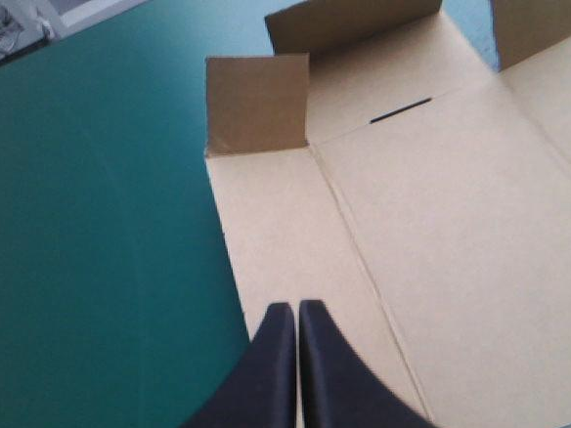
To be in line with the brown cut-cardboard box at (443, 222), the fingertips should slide 11.8 centimetres right.
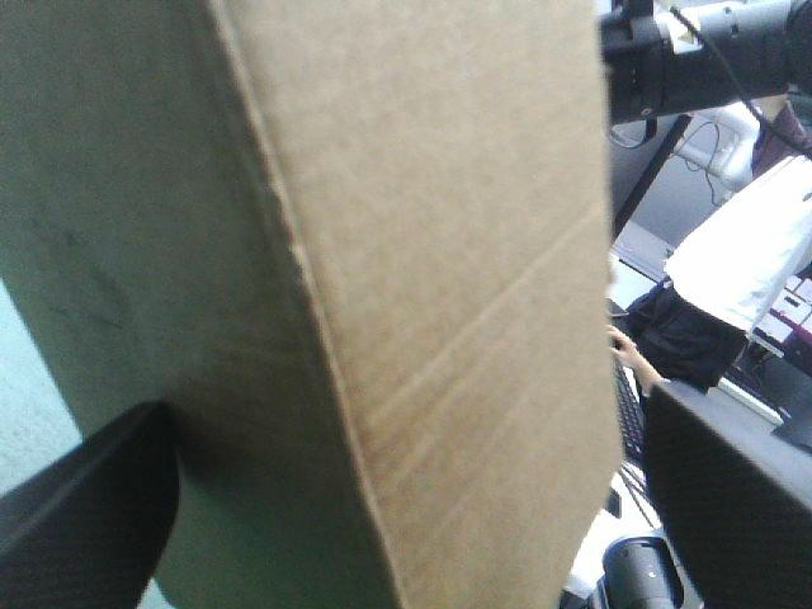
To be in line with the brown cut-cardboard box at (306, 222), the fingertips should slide 1.4 centimetres left.
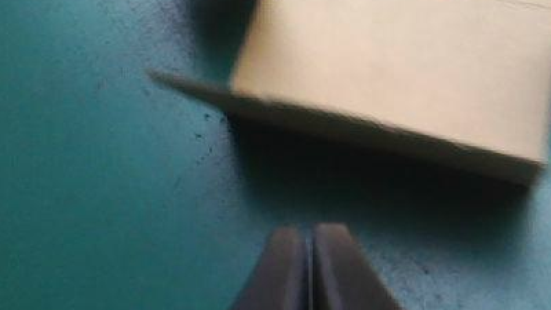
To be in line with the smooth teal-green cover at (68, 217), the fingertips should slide 13.1 centimetres left.
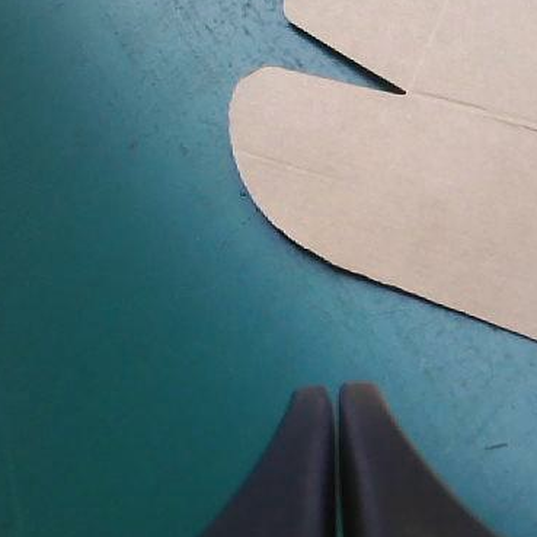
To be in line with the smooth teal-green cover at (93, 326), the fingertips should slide 12.2 centimetres left.
